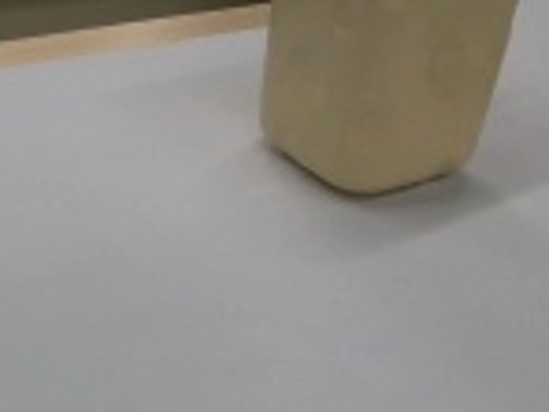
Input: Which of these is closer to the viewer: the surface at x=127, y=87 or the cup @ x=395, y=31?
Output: The cup @ x=395, y=31
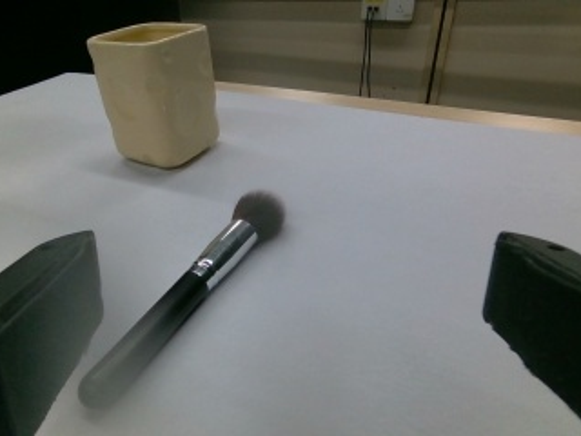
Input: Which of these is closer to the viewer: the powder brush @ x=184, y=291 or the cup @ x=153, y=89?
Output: The powder brush
